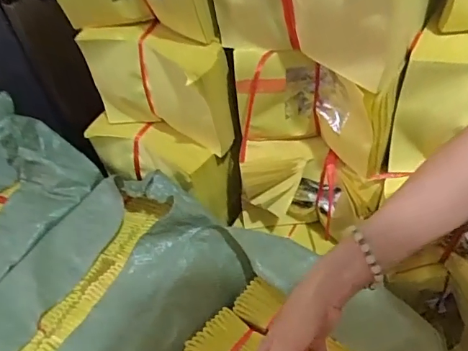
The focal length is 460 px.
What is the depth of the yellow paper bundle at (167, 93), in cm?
71.7
